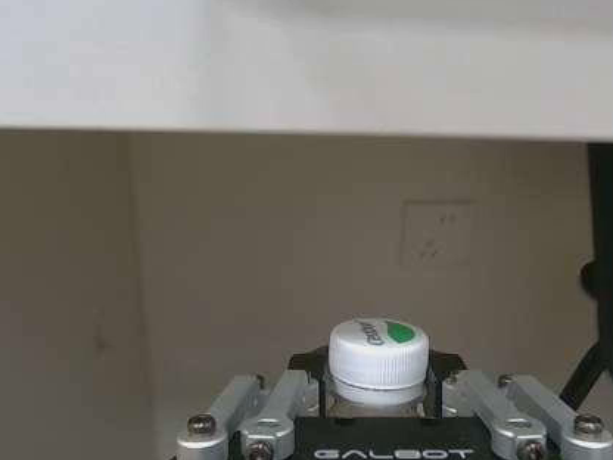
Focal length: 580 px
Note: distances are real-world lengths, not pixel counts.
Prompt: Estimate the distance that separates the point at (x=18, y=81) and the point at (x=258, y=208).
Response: 0.539 m.

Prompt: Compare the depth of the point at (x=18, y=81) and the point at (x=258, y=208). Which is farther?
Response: The point at (x=258, y=208).

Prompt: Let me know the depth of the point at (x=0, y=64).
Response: 0.133 m.

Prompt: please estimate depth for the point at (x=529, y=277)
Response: 0.741 m.

